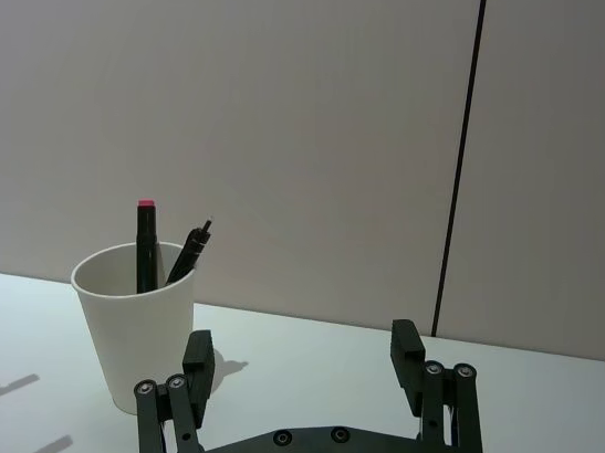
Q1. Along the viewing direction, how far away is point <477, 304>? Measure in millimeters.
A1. 425 mm

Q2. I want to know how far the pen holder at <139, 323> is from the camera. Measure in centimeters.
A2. 29.4 cm

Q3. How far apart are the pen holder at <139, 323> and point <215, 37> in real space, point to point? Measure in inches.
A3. 10.0 in

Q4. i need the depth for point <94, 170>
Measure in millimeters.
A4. 462 mm

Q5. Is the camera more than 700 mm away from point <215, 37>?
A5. No

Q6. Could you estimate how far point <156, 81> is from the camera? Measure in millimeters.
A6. 409 mm

